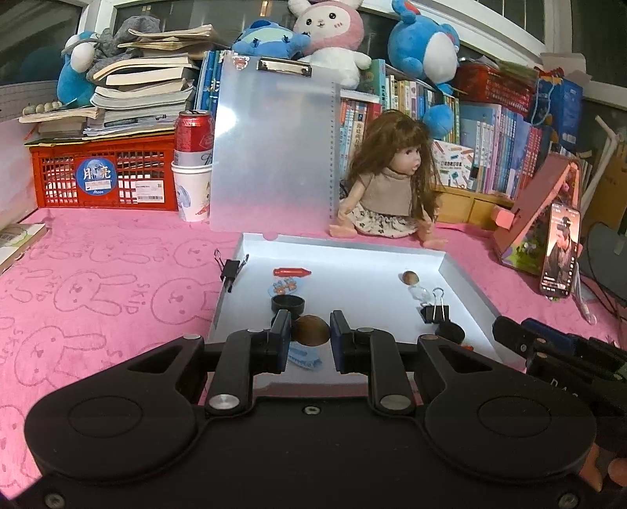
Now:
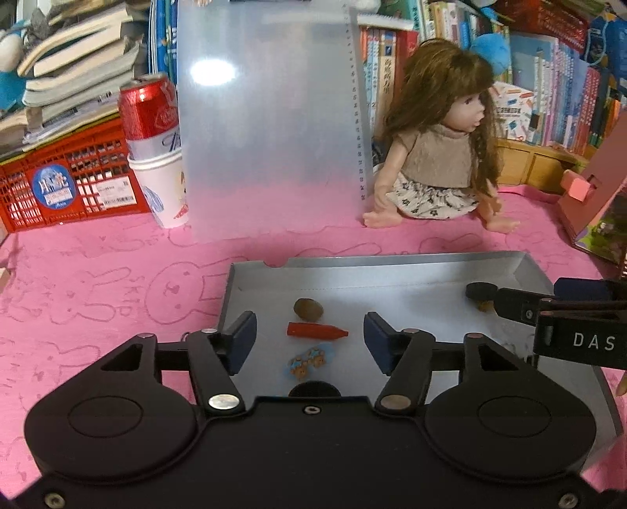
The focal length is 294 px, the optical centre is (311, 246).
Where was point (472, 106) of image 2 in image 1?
[411, 155]
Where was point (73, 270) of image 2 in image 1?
[111, 235]
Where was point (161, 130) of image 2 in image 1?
[202, 149]
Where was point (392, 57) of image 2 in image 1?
[362, 122]
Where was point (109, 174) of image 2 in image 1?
[147, 176]
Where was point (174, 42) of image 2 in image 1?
[217, 91]
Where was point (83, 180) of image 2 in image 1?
[125, 176]
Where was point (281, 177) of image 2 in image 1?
[276, 196]
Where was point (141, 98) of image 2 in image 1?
[193, 124]
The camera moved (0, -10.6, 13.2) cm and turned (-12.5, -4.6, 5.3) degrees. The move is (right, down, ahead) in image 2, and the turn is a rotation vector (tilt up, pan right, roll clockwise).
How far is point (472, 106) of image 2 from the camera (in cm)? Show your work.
Match in image 1: (411, 155)
Lens distortion: too large to triangulate
Depth by eye ≈ 27.5 cm
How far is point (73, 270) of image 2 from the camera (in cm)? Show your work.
Match in image 1: (111, 235)
Lens distortion: too large to triangulate
Depth by eye ≈ 27.3 cm
